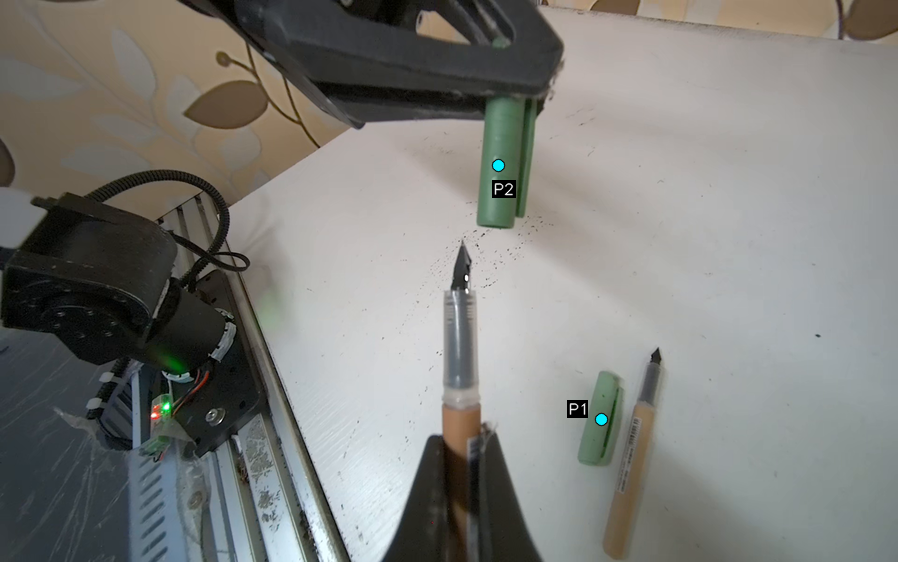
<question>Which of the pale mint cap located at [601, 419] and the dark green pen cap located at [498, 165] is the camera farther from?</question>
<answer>the pale mint cap</answer>
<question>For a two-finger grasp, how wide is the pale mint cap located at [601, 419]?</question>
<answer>2.3 centimeters</answer>
